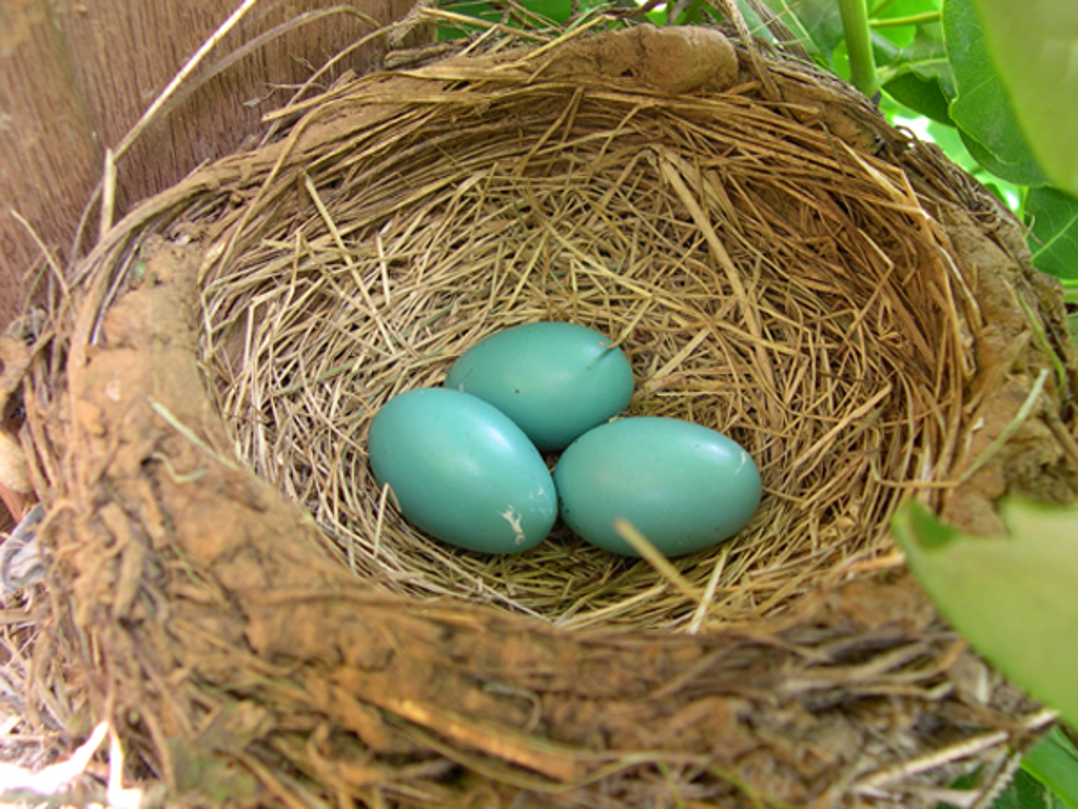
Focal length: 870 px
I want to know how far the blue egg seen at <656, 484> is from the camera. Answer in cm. 10.8 cm
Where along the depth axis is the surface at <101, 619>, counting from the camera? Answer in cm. 7.9 cm
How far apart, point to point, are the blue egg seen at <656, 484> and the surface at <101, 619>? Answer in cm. 6.2 cm
